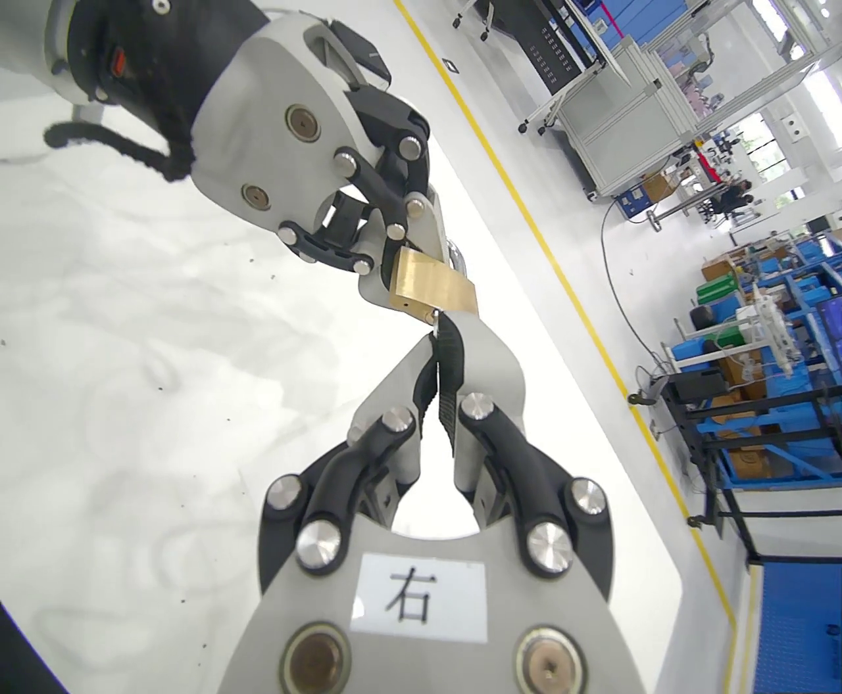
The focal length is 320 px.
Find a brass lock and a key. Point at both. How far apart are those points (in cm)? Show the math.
Brass lock: at (433, 289), depth ≈ 14.4 cm
Key: at (429, 315), depth ≈ 14.8 cm
Gap across the image ≈ 1.2 cm
Depth gap = 14.8 - 14.4 = 0.4 cm
Total distance = √(gap across the image² + depth gap²) = √(1.2² + 0.4²) = 1.3 cm
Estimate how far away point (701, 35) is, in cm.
224.0
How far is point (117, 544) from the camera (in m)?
0.184
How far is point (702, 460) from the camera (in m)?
2.142
